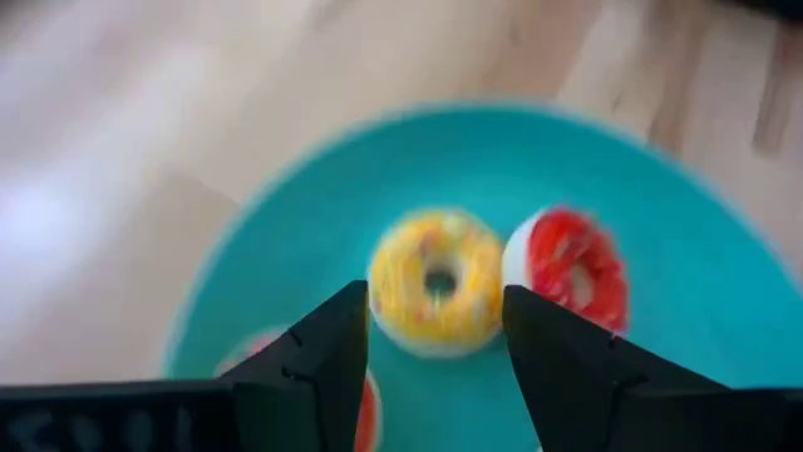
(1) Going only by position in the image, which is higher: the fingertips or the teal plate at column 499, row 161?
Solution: the teal plate at column 499, row 161
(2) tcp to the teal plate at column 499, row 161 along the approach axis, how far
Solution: 7.2 cm
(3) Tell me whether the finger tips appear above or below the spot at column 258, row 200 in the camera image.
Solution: below
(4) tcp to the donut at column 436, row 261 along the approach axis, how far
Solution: 3.4 cm
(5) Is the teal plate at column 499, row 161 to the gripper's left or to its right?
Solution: right
